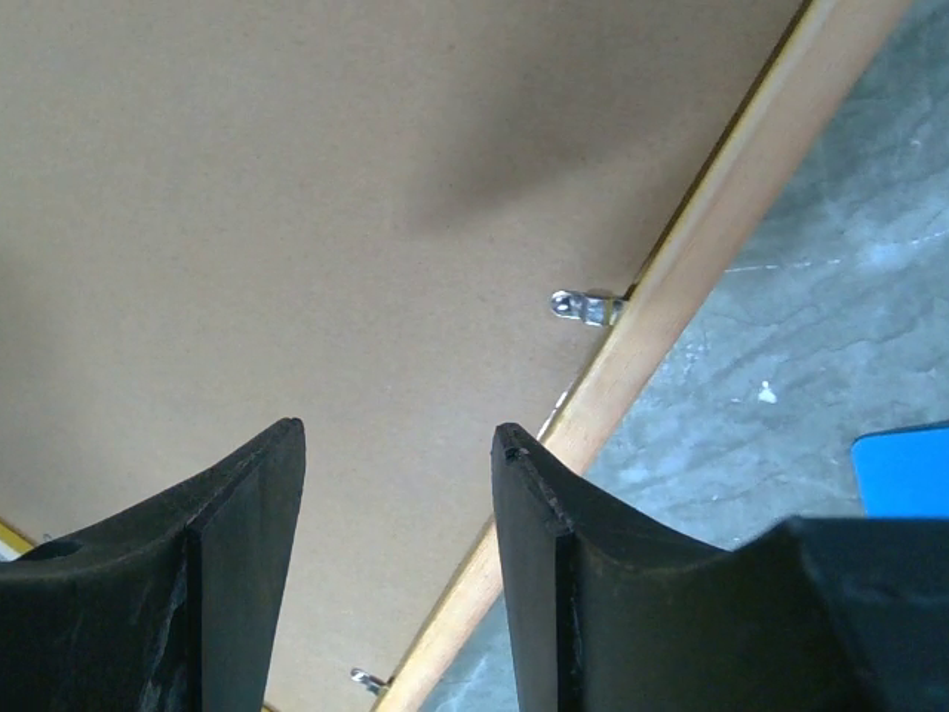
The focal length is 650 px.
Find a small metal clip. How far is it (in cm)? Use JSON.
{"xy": [596, 307], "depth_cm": 18.0}
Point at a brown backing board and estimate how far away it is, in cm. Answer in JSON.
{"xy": [246, 211], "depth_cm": 21.1}
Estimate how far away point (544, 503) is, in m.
0.091
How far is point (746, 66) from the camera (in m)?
0.143
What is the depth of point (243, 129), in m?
0.198
